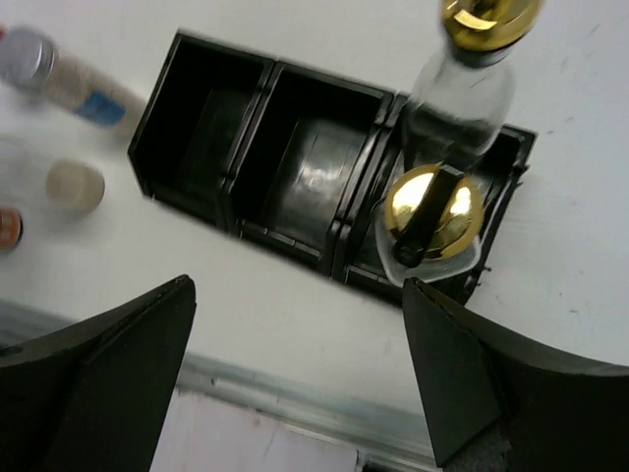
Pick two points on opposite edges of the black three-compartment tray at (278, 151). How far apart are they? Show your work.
Physical span ≈ 17.6 cm
Opposite edges: (257, 243), (324, 74)
Apparent span = sqrt((324 - 257)^2 + (243 - 74)^2) = 182 px
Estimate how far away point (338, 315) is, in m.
0.410
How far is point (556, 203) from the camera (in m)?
0.370
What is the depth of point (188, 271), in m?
0.457
